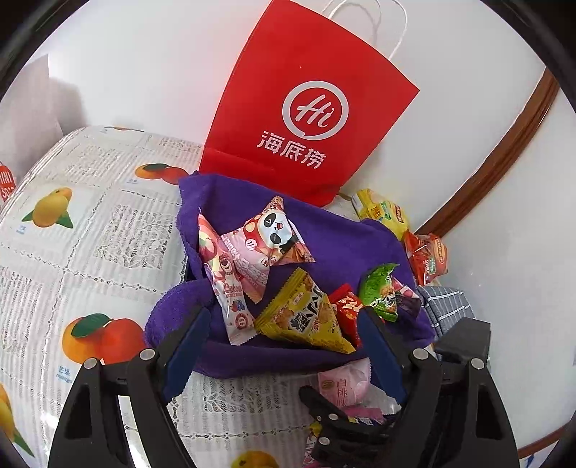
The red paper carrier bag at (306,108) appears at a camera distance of 22.5cm.
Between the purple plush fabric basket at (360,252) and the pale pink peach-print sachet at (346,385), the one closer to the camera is the pale pink peach-print sachet.
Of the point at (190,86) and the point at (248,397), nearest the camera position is the point at (248,397).
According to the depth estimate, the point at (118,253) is 16.8cm from the camera.
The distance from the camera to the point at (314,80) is 19.5cm.
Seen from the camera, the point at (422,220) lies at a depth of 62.0cm.
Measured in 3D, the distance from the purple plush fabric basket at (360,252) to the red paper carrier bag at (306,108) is 23.3cm.
